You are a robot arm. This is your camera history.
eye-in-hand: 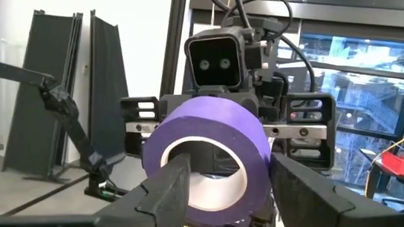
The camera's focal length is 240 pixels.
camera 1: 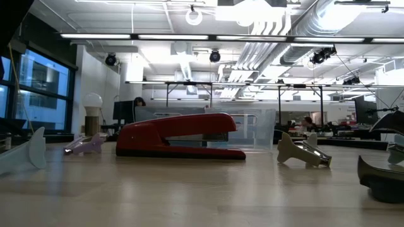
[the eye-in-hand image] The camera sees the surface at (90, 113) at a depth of two hundred seventy-seven centimetres.
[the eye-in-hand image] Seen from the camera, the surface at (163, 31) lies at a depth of three hundred fifty-six centimetres.
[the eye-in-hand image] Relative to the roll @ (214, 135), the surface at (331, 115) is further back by seven centimetres.
